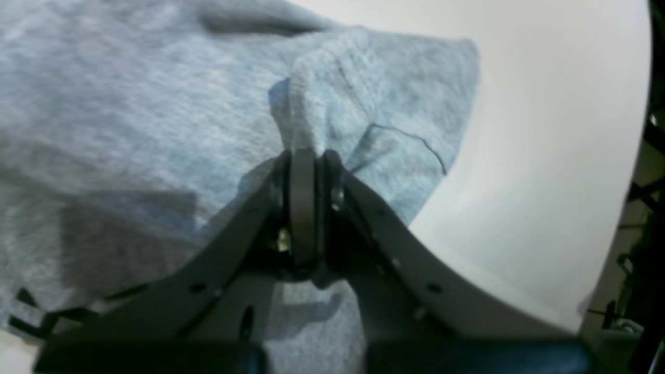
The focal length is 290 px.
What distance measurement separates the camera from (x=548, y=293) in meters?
0.300

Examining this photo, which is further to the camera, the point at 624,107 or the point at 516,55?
the point at 624,107

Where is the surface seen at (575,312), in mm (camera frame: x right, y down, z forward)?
(275, 143, 320)

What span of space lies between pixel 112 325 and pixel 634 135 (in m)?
0.486

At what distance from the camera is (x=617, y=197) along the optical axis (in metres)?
0.332

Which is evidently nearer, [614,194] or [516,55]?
[516,55]

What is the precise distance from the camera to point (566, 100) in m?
0.265

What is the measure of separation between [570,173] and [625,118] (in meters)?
0.109

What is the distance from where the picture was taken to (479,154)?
0.744 ft

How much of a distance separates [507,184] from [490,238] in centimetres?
5.0

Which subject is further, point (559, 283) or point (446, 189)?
point (559, 283)

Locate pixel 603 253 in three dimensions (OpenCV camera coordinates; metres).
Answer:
(0.323, 0.079, 0.336)

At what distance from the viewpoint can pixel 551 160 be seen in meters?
0.270

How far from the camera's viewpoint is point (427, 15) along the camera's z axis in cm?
18.4

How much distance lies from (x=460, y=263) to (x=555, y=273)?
145 millimetres

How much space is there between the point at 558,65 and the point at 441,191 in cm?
16.6

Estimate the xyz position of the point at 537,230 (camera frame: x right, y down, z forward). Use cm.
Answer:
(20.1, 4.2, 27.8)

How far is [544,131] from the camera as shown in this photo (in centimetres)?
25.8

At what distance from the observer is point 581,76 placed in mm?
267

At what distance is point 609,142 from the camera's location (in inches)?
12.14

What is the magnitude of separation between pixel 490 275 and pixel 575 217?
13.2cm
